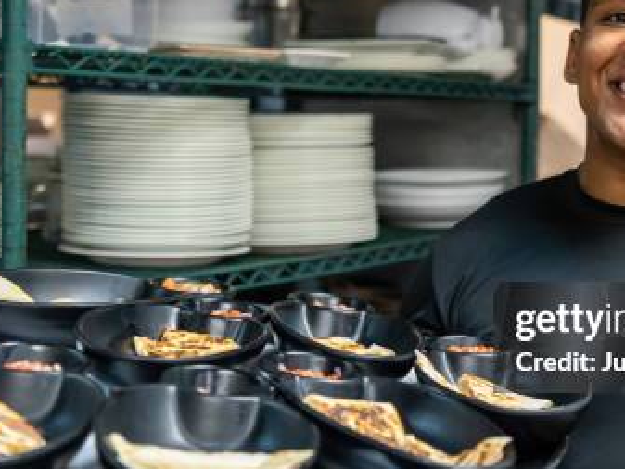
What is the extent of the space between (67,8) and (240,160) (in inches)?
16.8

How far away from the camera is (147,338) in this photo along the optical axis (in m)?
1.16

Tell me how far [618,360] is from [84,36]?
3.26 ft

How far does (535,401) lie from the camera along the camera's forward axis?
1.11 m

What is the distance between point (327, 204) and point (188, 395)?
138cm

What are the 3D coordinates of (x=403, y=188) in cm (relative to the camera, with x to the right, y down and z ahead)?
(22, -11, 275)

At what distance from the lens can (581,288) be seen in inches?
54.2

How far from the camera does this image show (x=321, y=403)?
980mm

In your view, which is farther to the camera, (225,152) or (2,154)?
(225,152)

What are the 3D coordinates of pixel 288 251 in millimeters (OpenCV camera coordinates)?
(-46, 32, 2259)

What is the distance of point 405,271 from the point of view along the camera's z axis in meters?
3.01

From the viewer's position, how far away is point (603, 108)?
4.59 ft

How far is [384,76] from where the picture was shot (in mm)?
2364

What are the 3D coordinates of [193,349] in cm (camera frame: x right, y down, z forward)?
(-11, 11, 110)

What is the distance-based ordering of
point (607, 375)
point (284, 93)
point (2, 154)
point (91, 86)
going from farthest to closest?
point (284, 93) > point (91, 86) > point (2, 154) > point (607, 375)

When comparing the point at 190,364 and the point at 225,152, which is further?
the point at 225,152

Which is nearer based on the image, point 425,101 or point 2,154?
point 2,154

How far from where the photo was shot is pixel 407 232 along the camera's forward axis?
8.78 feet

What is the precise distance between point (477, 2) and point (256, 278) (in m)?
1.27

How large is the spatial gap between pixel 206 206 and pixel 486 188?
1.04 meters

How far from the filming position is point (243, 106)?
2.12 metres

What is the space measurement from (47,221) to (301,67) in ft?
2.07

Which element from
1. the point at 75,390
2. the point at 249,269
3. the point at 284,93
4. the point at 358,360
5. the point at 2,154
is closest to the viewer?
the point at 75,390
